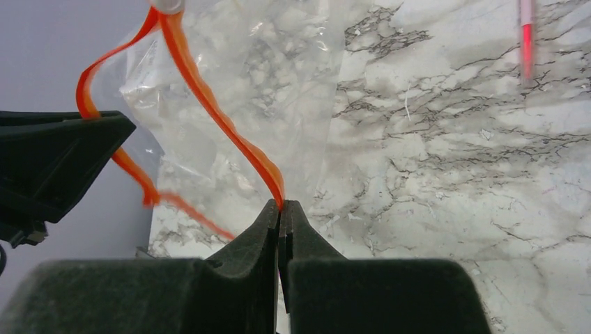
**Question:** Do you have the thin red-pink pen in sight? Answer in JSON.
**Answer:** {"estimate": true}

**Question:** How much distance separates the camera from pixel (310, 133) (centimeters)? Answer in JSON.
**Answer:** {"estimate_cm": 39.9}

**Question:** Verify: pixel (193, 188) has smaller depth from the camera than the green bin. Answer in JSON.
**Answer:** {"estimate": null}

